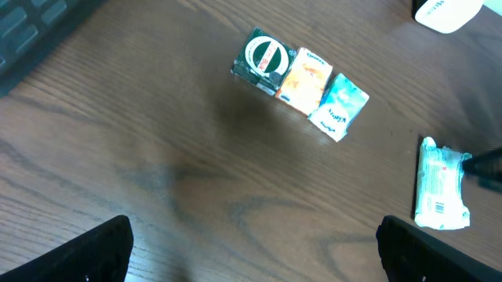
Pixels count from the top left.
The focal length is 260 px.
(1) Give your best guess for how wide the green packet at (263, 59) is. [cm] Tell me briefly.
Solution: In reality, the green packet at (263, 59) is 6.0 centimetres wide.
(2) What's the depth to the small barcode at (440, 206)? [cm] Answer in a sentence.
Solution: The distance between the lens and the small barcode at (440, 206) is 34.3 centimetres.
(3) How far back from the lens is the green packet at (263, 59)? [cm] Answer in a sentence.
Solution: The green packet at (263, 59) is at a depth of 30.6 centimetres.
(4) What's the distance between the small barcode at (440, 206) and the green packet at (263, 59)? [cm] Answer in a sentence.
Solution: The segment joining the small barcode at (440, 206) and the green packet at (263, 59) has a length of 30.8 centimetres.
